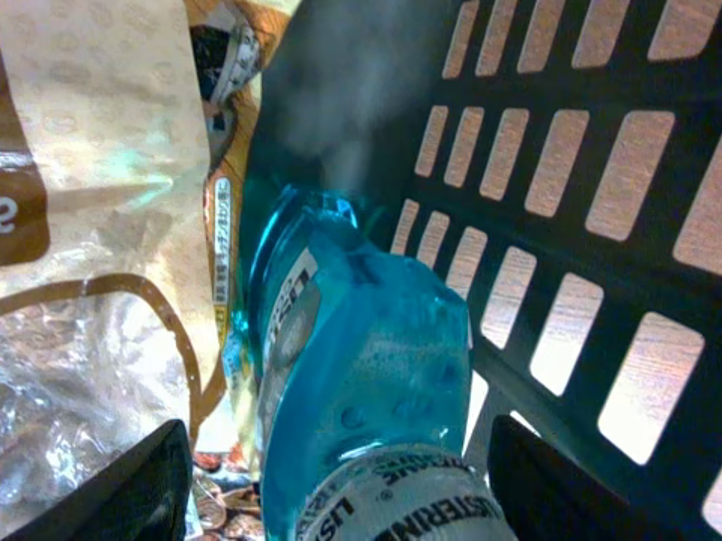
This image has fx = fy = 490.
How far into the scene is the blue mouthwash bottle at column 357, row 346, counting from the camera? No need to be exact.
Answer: 86 mm.
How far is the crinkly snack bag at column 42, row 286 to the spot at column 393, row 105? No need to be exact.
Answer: 140 mm.
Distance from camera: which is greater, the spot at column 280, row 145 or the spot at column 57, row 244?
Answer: The spot at column 280, row 145.
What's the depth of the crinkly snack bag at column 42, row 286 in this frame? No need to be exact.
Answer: 133 mm.
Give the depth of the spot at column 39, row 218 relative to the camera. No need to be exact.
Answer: 127 mm.
